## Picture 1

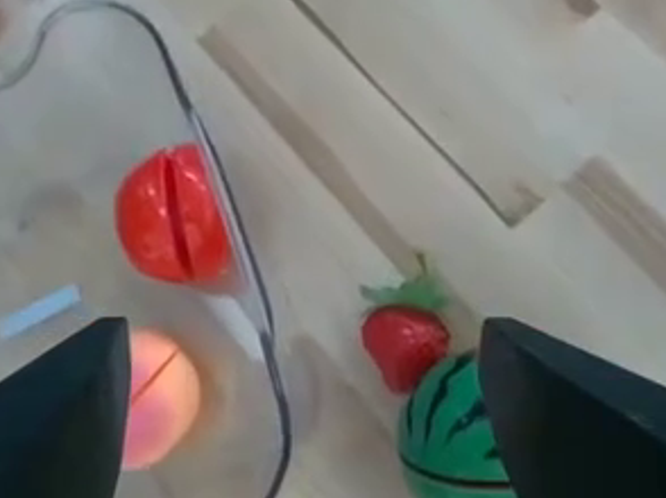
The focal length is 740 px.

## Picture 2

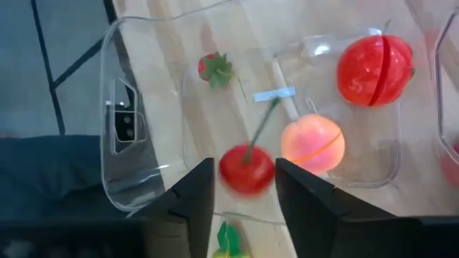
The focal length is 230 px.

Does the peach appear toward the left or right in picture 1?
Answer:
left
